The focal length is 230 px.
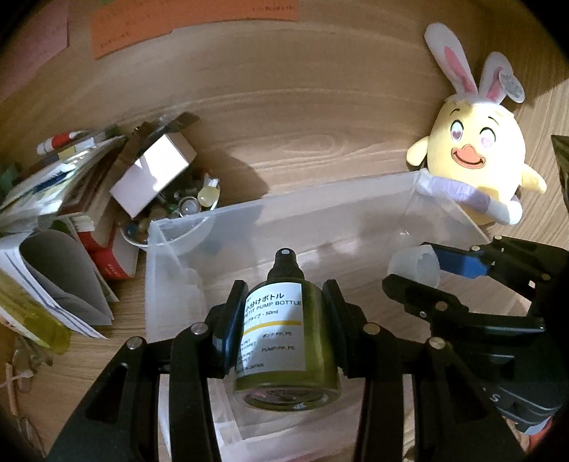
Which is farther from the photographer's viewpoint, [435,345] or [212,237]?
[212,237]

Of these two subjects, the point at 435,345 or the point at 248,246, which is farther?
the point at 248,246

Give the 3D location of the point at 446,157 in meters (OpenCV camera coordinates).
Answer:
(0.206, -0.093, 0.219)

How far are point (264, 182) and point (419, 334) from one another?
0.238m

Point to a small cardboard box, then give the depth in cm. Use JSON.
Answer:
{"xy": [154, 173], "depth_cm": 14.8}

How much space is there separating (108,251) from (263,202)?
141 millimetres

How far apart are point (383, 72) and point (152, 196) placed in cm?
28.0

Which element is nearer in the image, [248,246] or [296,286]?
[296,286]

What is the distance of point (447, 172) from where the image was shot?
22.2 centimetres

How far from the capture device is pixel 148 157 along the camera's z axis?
0.461 feet

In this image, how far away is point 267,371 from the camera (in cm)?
6.4

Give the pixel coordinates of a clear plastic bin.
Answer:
[323,197]

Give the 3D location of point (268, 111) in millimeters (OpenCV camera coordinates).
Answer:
(-17, -125, 211)

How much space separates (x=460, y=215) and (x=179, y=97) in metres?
0.291

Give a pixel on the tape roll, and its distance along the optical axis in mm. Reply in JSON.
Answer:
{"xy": [413, 264], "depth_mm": 130}

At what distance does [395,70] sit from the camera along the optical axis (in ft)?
0.653

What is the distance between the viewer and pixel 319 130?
0.798 feet

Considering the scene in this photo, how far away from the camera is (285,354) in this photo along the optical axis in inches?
2.68

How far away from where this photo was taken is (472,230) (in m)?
0.153

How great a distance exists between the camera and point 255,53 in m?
0.162

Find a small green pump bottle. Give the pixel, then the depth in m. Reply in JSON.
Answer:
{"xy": [286, 344], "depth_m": 0.071}
